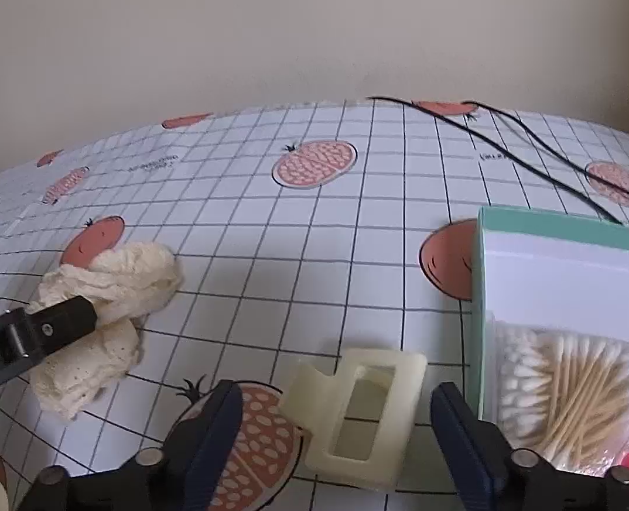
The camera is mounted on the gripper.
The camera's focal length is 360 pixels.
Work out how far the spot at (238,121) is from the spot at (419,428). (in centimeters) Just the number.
33.9
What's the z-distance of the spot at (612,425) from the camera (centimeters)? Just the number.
8.6
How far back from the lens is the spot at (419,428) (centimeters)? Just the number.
13.2
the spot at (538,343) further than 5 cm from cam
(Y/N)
Y
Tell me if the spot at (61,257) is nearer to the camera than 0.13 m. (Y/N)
N
